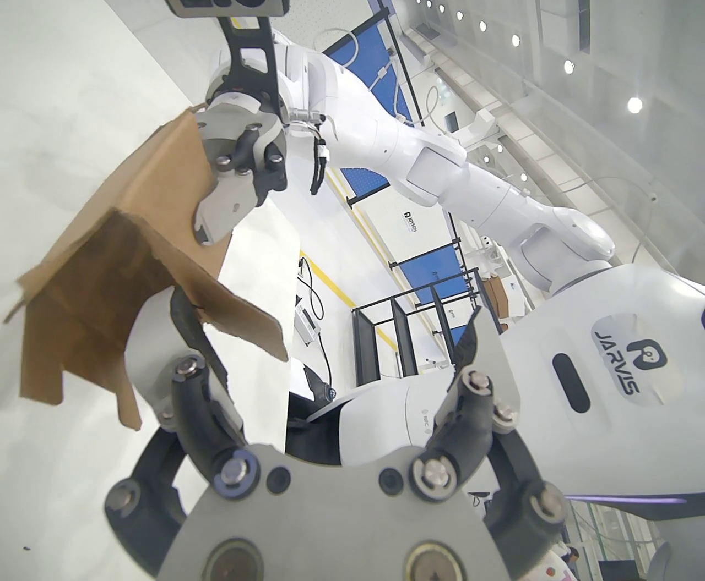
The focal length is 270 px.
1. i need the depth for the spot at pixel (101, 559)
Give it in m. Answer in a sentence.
It's 0.18 metres away.
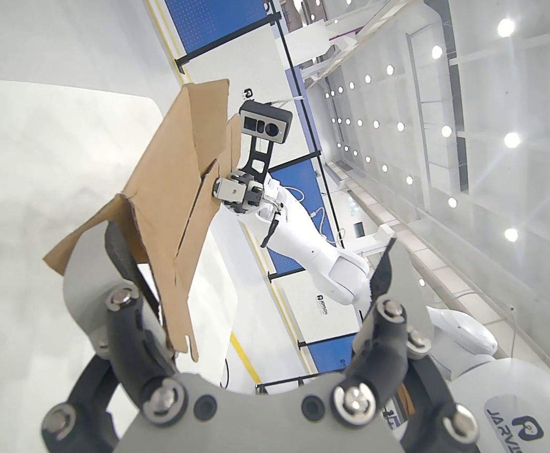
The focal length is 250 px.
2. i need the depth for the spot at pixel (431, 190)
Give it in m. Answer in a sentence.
It's 4.80 metres away.
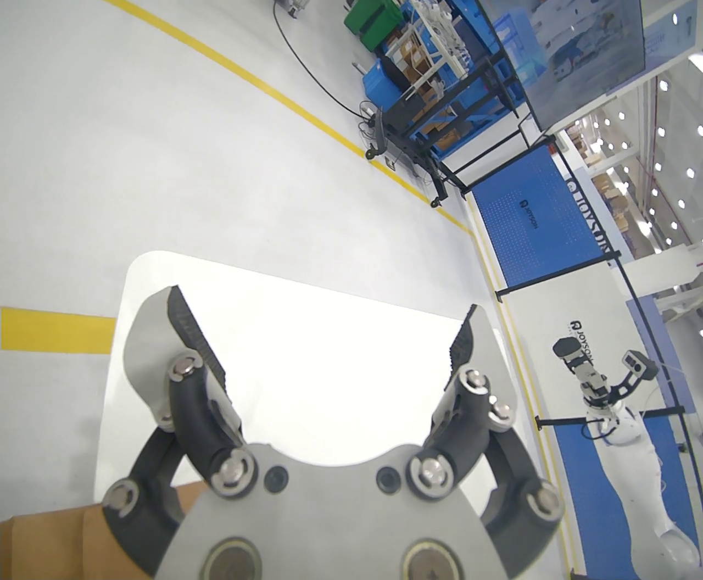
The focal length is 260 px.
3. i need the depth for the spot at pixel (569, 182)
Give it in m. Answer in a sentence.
It's 2.73 metres away.
